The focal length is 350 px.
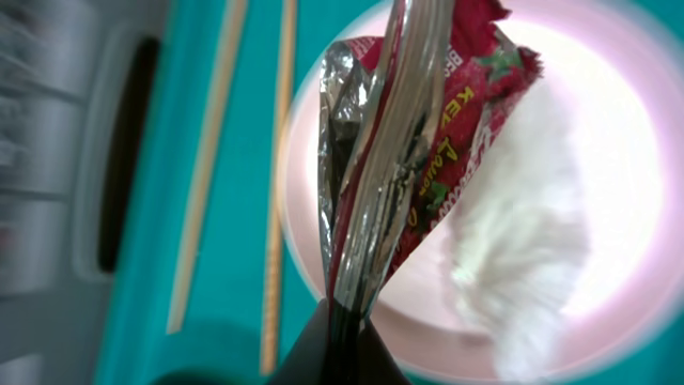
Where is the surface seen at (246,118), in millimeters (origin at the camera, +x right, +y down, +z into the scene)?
(-58, -46, 218)

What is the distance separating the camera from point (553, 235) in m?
0.167

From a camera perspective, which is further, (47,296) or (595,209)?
(47,296)

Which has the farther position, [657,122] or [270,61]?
[270,61]

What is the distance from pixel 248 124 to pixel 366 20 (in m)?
0.093

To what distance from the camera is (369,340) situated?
0.226ft

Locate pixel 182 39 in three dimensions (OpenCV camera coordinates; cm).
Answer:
(-10.2, -9.9, 22.3)

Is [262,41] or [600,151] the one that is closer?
[600,151]

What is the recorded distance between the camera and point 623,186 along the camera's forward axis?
0.156 metres

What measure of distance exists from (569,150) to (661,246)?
5.5 cm

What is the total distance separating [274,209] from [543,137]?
0.494ft

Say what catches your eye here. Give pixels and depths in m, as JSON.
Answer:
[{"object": "white plate", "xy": [619, 139], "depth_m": 0.156}]

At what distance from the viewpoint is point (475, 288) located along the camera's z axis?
0.176 metres

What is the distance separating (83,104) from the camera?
0.618 feet

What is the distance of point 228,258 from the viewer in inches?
8.72

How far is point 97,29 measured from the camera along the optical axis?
0.611ft

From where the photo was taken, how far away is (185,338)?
0.229 metres
